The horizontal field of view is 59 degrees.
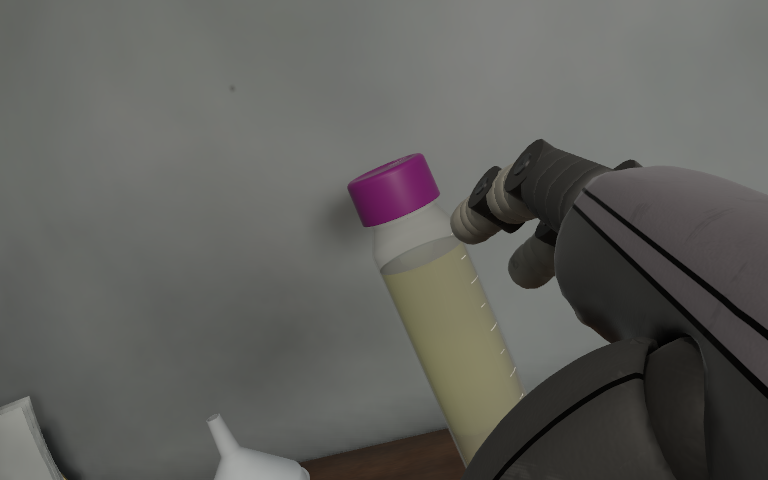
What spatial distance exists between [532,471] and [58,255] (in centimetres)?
66.6

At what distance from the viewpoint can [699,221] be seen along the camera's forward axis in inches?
3.38

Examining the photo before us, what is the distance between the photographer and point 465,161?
1.710ft

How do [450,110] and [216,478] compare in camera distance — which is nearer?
[450,110]

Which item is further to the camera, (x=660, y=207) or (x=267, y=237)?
(x=267, y=237)

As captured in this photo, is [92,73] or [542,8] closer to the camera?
[542,8]

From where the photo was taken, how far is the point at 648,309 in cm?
8.5

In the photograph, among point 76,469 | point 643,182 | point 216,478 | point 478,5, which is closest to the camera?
point 643,182

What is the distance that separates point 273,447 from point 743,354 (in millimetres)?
636

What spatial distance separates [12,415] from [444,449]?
42.5cm

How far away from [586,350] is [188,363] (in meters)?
0.365

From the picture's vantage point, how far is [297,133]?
55.1cm

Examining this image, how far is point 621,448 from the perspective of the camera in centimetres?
7.0

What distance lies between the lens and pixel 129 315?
25.74 inches

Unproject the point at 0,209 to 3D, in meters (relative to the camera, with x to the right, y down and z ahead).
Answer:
(-0.368, -0.029, 0.657)

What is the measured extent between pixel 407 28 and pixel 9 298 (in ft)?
1.592

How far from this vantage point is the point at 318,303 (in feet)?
1.948

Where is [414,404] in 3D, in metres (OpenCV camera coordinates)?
(0.027, 0.144, 0.599)

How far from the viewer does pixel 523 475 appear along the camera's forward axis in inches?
3.00

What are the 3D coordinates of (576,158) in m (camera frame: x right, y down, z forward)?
(0.041, -0.017, 0.146)

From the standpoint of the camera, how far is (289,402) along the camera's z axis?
634mm

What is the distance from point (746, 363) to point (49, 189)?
0.669 meters

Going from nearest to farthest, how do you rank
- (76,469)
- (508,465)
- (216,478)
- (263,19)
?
1. (508,465)
2. (263,19)
3. (216,478)
4. (76,469)
